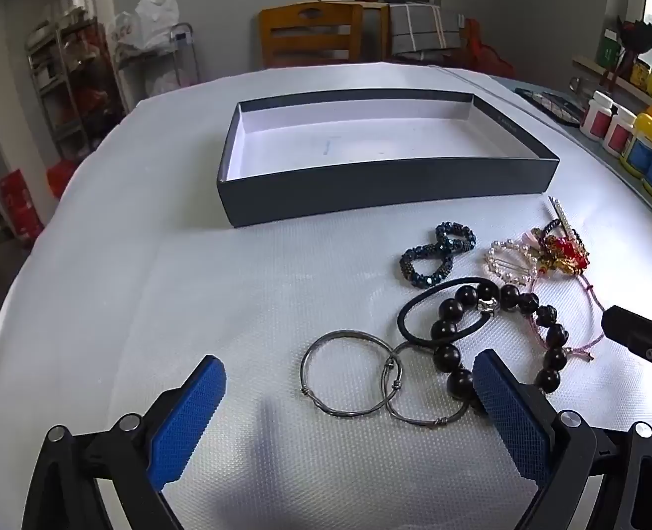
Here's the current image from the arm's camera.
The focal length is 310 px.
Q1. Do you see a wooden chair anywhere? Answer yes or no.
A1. yes

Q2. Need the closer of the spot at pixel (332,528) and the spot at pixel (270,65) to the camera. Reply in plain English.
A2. In the depth comparison of the spot at pixel (332,528) and the spot at pixel (270,65), the closer one is the spot at pixel (332,528).

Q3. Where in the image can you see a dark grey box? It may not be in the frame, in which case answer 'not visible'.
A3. (384,181)

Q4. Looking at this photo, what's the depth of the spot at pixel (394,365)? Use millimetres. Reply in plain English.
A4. By my estimate, the spot at pixel (394,365) is 147 mm from the camera.

